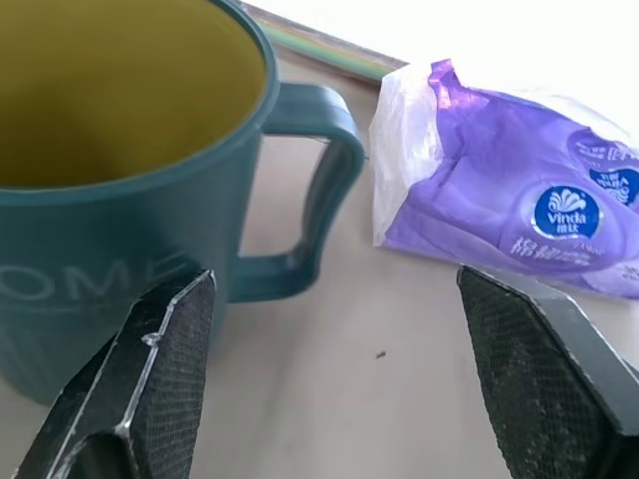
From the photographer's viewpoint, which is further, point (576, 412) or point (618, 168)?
point (618, 168)

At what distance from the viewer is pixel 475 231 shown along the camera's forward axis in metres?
0.18

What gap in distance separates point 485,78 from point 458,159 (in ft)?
0.11

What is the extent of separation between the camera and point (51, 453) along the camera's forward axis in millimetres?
55

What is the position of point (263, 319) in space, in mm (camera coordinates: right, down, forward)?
(-18, 26, 156)

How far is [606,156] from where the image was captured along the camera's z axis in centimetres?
17.9

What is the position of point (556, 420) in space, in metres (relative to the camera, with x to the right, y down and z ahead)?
(0.032, 0.025, 0.069)

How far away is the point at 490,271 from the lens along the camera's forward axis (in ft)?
0.30

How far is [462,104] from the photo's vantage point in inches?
7.15

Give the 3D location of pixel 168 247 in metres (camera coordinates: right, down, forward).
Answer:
(-0.027, 0.001, 0.085)

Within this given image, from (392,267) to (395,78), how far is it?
8.1cm

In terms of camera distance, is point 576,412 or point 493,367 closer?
point 576,412

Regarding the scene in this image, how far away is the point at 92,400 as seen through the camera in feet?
0.20

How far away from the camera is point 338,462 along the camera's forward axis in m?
0.13

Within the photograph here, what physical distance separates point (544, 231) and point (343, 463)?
10.9 centimetres

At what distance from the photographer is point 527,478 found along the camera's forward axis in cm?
7.6

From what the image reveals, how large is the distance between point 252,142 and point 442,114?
115 mm

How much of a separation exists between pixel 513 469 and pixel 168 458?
5.4 centimetres

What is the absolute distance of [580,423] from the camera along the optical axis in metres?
0.06

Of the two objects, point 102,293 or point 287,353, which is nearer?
point 102,293

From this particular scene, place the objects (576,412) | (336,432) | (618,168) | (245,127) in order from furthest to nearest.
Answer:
(618,168)
(336,432)
(245,127)
(576,412)

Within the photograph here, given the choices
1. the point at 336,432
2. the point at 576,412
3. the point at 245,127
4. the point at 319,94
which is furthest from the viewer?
the point at 336,432

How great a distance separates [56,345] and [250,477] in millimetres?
61
